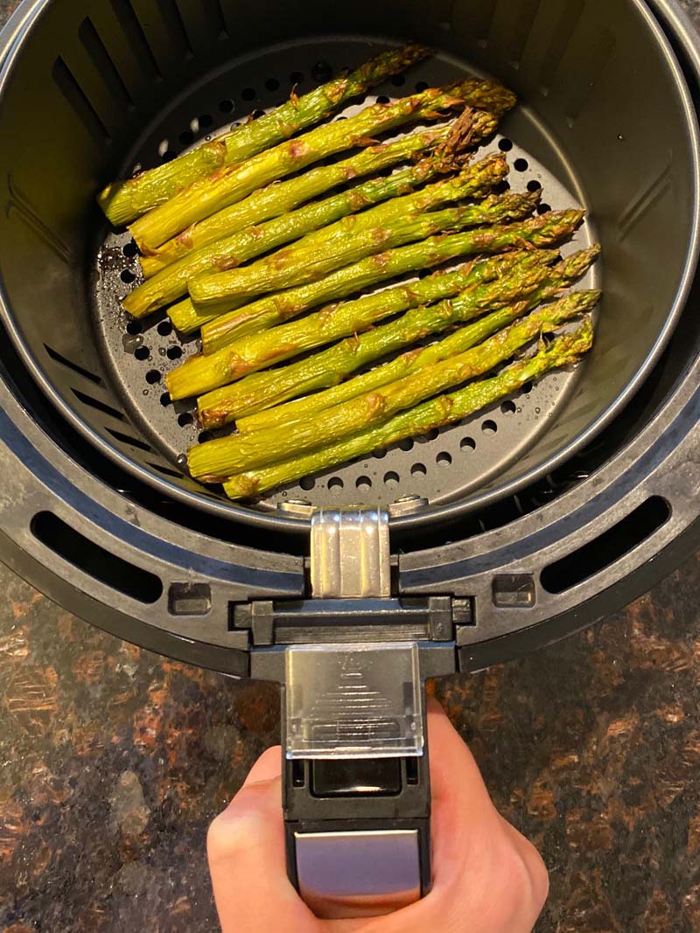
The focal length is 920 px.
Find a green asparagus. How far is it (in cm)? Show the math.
Location: (378, 400)
Endpoints: (193, 476), (599, 294)
Apparent span = sqrt((599 - 193)^2 + (476 - 294)^2) = 445 px
Physical span: about 17.2 cm
Depth = focal length * physical span / apparent span = 920 * 17.2 / 445 = 35.6 cm
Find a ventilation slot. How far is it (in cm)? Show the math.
Location: (95, 559)
Endpoints: (31, 520), (158, 598)
Apparent span = sqrt((158 - 31)^2 + (598 - 520)^2) = 149 px
Physical span: about 4.3 cm
Depth = focal length * physical span / apparent span = 920 * 4.3 / 149 = 26.6 cm
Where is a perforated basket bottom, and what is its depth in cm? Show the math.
Location: (164, 348)
Endpoints: (168, 116), (489, 483)
Apparent span = sqrt((489 - 168)^2 + (483 - 116)^2) = 488 px
Physical span: about 19.8 cm
Depth = focal length * physical span / apparent span = 920 * 19.8 / 488 = 37.3 cm
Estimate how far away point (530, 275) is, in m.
0.366
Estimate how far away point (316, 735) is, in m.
0.237
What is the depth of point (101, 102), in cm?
36.0
